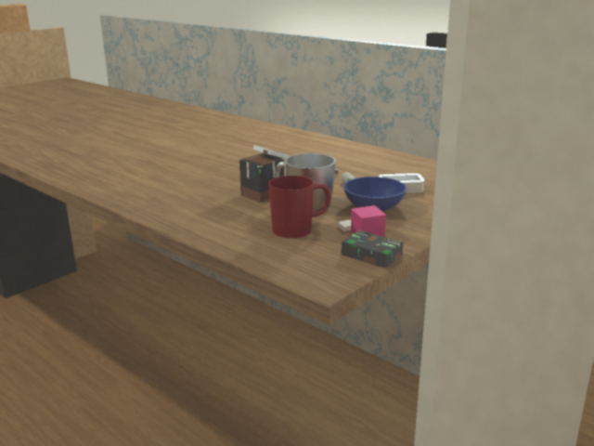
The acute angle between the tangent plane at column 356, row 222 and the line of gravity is 0 deg.
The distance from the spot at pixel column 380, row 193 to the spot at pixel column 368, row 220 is 7.6 inches.
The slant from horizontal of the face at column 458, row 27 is 90 deg.
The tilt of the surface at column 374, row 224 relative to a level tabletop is 90 deg.
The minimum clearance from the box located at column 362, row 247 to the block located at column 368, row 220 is 0.2 inches.
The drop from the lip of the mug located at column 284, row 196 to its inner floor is 3.2 inches.
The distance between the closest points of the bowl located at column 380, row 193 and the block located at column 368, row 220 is 1.7 inches.
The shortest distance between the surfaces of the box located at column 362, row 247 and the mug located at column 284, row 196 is 3.4 inches.
